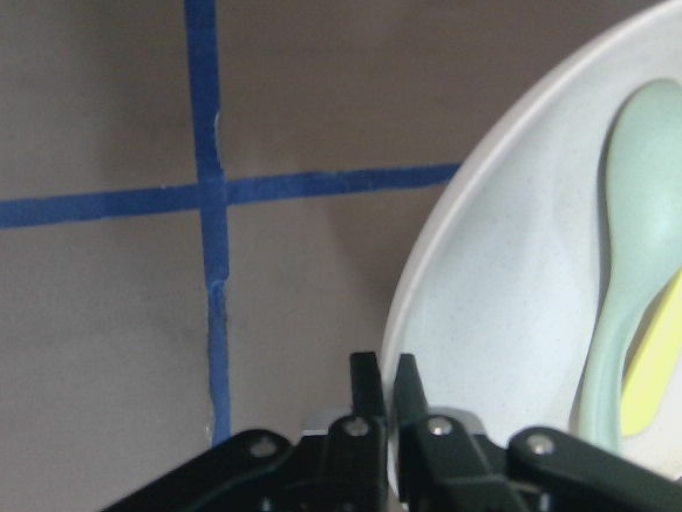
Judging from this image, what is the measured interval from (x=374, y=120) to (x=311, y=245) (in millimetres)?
58

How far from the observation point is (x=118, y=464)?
0.244 m

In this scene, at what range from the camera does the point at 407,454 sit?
118mm

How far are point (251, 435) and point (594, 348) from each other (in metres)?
0.139

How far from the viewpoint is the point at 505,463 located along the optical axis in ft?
0.350

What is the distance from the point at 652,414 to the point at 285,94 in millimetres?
191

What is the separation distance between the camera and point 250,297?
232mm

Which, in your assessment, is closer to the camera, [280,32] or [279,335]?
[280,32]

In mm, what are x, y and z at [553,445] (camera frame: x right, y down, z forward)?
(40, 36, 103)

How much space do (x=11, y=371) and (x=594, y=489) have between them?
0.204 metres

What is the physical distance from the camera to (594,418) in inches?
8.22

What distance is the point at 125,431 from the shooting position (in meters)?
0.238

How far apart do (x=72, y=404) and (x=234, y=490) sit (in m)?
0.157

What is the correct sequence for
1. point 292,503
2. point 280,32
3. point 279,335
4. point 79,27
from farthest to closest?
point 279,335
point 280,32
point 79,27
point 292,503

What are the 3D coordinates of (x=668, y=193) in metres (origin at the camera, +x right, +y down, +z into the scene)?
(0.097, -0.018, 0.161)

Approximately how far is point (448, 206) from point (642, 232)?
7.0cm

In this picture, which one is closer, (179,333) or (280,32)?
(280,32)

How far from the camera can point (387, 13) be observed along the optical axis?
0.663 feet

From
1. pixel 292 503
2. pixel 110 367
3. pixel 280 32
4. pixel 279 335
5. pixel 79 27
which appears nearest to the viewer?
pixel 292 503

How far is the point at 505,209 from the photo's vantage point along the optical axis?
0.158 metres

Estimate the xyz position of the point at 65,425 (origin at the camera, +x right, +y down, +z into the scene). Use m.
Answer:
(-0.114, 0.070, 0.226)

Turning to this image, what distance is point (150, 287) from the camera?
21.4cm

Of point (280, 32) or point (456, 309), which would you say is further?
point (280, 32)
